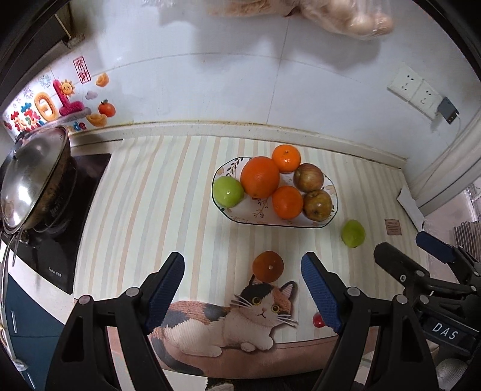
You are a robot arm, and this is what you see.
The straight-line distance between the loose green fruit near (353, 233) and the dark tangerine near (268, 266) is 204 millimetres.
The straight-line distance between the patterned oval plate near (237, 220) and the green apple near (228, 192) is 58 millimetres.
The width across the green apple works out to 58 millimetres.
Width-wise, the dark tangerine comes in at 53 millimetres.
